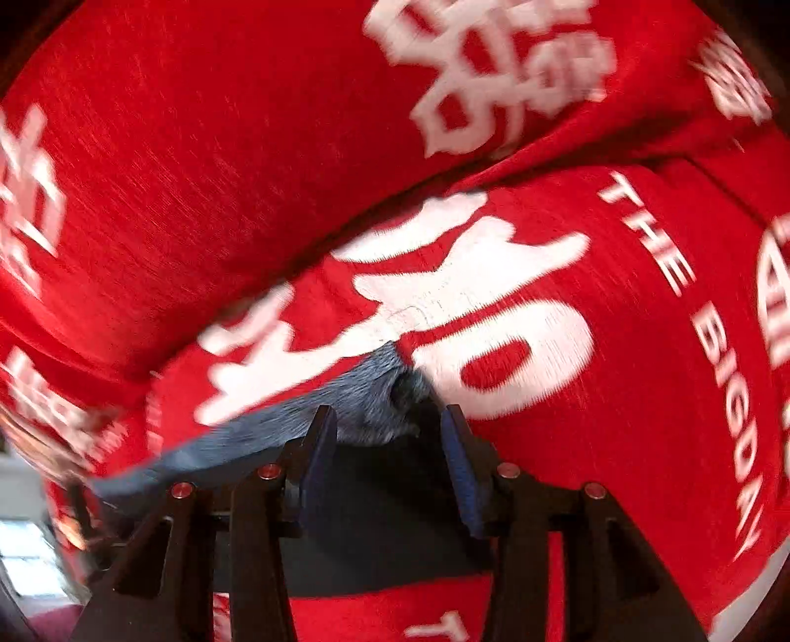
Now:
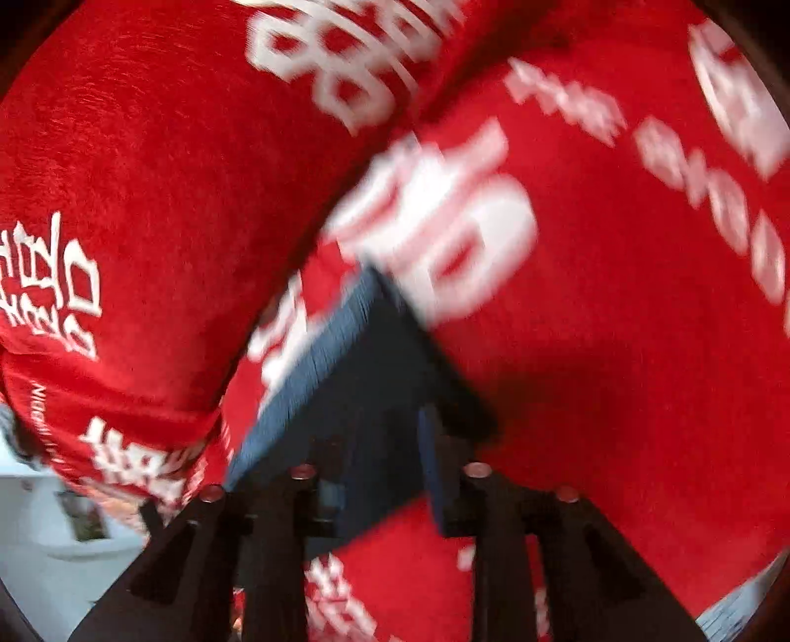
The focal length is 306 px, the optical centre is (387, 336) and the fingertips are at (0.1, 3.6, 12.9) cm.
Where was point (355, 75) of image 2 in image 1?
[470, 96]
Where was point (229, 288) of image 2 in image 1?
[209, 276]
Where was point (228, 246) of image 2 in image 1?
[228, 231]
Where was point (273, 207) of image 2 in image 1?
[299, 206]
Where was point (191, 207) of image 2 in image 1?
[200, 171]
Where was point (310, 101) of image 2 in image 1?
[407, 100]
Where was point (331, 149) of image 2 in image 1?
[396, 165]
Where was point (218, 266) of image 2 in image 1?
[207, 249]
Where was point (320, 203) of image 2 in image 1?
[347, 216]
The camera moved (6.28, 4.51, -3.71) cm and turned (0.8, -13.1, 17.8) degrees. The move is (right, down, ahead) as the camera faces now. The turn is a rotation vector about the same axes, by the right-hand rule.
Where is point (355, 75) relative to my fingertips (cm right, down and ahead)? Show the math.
Match in image 1: (470, 96)
Lens distortion: too large to triangulate
Depth ≈ 17.7 cm
Right of the camera ≈ -2.6 cm
Down from the camera ≈ -21.0 cm
Offset = (right, down, depth) − fingertips = (-2.6, -21.0, 17.7) − (0.1, 3.6, 12.9) = (-2.7, -24.6, 4.8) cm
Is that point where the fingertips would close? no
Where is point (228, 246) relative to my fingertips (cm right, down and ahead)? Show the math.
Match in image 1: (228, 231)
Lens distortion: large, but it has little effect on this depth
Without the rotation = (228, 231) rotated by (-0.8, 13.1, -17.8) degrees = (287, 283)
Shift in x = 287 − 228 = 59 px
Pixels from centre = 287 − 387 = -100 px
Depth = (focal length × move right − pixels from centre × move ahead) / shift = (306 × 6.28 − (-100) × (-3.71)) / 59 = (1921.68 − 371) / 59 = 1550.68 / 59 = 26.3 cm
Right of the camera ≈ -15.8 cm
Down from the camera ≈ -8.9 cm
Offset = (right, down, depth) − fingertips = (-15.8, -8.9, 26.3) − (0.1, 3.6, 12.9) = (-15.9, -12.5, 13.4) cm
Is that point where the fingertips would close? no
